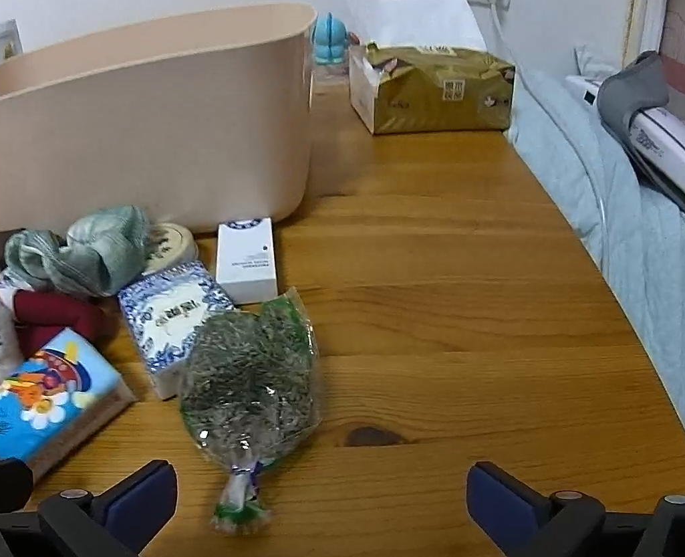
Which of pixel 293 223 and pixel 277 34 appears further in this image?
pixel 277 34

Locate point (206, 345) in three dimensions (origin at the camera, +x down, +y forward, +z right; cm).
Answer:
(2.5, 18.3, -5.1)

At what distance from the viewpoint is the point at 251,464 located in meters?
0.165

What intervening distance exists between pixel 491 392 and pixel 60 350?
19.2 centimetres

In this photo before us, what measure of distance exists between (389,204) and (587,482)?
21.4cm

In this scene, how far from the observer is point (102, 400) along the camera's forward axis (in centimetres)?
18.3

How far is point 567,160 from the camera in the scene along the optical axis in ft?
1.400

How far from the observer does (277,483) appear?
0.565ft

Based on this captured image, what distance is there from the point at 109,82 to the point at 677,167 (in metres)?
0.515

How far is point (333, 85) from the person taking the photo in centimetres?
54.7

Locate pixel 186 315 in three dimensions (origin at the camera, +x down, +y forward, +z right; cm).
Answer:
(1.5, 21.2, -6.8)

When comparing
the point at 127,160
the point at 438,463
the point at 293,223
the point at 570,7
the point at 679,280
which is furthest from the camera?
the point at 570,7

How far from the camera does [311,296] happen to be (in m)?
0.256

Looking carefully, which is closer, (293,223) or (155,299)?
(155,299)

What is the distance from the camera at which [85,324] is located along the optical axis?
21.8cm

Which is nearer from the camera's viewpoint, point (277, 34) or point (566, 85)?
point (277, 34)

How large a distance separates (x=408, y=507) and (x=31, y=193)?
0.267m

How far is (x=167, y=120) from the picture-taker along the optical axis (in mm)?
237

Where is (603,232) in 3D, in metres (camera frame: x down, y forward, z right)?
(-0.048, 0.408, 0.234)

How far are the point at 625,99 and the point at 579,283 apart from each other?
13.27 inches

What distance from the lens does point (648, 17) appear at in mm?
618

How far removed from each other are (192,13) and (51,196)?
23.0cm

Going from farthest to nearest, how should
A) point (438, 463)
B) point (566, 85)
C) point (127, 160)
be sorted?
point (566, 85) > point (127, 160) > point (438, 463)
